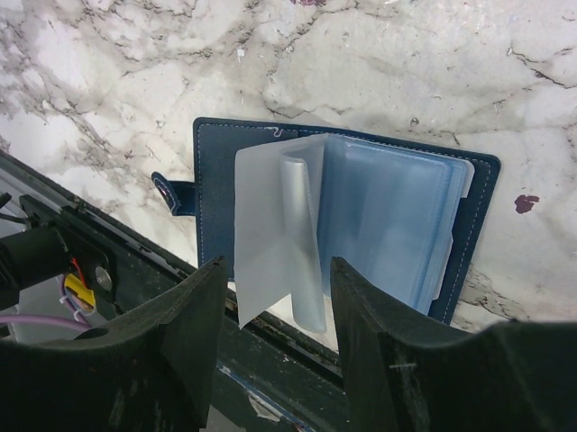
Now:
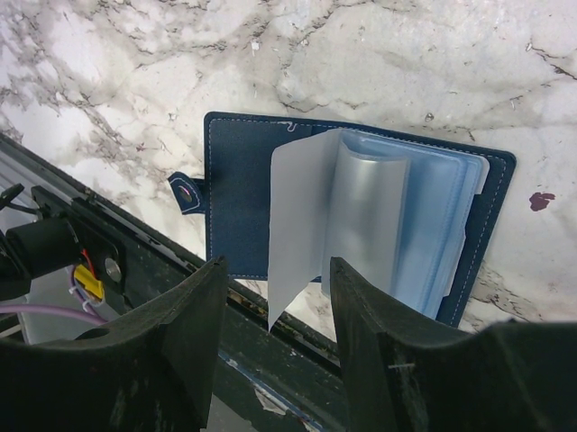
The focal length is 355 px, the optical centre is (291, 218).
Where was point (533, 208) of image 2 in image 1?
[518, 210]
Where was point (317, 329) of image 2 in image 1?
[309, 335]
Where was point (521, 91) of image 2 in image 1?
[503, 95]
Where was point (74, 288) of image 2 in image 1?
[65, 297]
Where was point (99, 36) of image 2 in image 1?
[85, 44]
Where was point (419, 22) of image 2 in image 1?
[402, 28]
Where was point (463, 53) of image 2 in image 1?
[446, 58]
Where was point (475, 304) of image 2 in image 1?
[464, 307]
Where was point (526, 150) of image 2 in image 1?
[510, 153]
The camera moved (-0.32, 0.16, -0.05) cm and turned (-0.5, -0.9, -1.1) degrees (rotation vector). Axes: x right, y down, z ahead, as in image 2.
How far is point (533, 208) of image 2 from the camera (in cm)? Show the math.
Match in image 1: (518, 210)
Lens distortion: small
Without the rotation = (518, 210) rotated by (0.5, 0.9, 1.1) degrees = (526, 211)
Disparity in x = 526 - 533 = -7 px, too small to triangulate
Estimated depth ≈ 15.4 cm
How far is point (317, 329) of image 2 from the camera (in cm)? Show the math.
Match in image 1: (309, 335)
Lens distortion: small
Without the rotation = (309, 335) rotated by (0.5, 0.9, 1.1) degrees = (312, 332)
Disparity in x = 312 - 317 = -5 px, too small to triangulate
Estimated depth ≈ 25.3 cm
